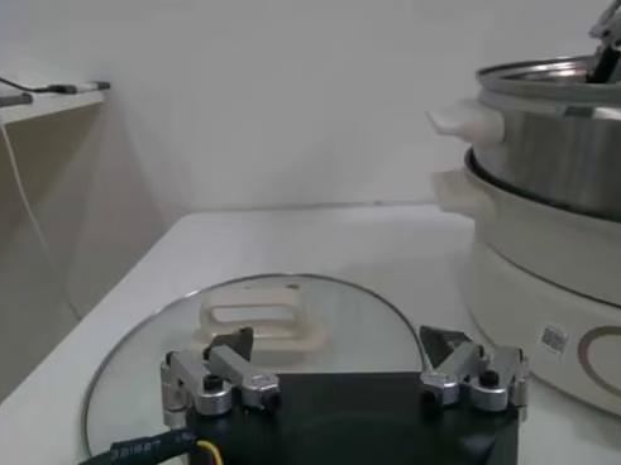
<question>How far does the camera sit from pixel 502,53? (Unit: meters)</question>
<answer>Roughly 0.568 meters.</answer>
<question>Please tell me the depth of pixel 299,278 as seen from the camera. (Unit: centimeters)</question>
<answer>Pixel 299,278 sits about 47.9 centimeters away.</answer>
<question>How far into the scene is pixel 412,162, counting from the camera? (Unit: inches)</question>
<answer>It's roughly 25.4 inches from the lens.</answer>
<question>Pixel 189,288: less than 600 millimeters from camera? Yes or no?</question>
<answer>yes</answer>
